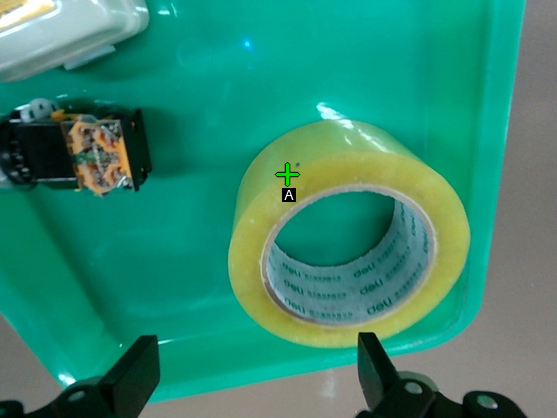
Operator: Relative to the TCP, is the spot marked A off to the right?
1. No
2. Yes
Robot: 2
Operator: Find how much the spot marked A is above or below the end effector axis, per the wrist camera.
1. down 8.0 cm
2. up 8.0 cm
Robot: 2
